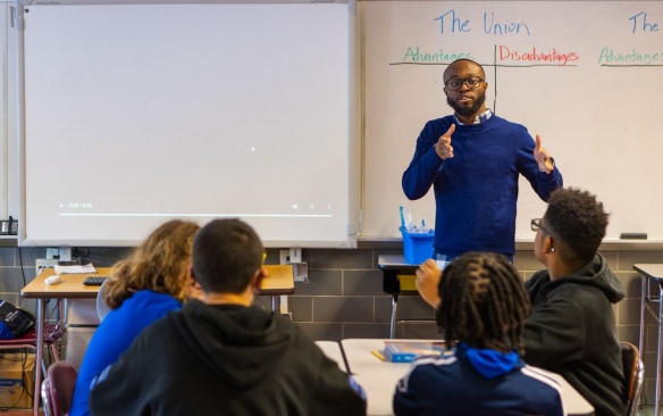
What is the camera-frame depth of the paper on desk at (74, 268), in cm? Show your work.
Edges: (54, 269), (95, 268)
Physical size across the view ≈ 21.8 cm
Apparent size = √((95 − 54)² + (269 − 268)²) = 41 px
Focal length ≈ 740 px
Depth = focal length × physical size ÷ apparent size = 740 × 21.8 ÷ 41 = 393.5 cm
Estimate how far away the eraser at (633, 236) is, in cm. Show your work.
Edges: (619, 236), (647, 236)
Physical size across the view ≈ 15.7 cm
Apparent size = 647 − 619 = 28 px
Depth = focal length × physical size ÷ apparent size = 740 × 15.7 ÷ 28 = 414.9 cm
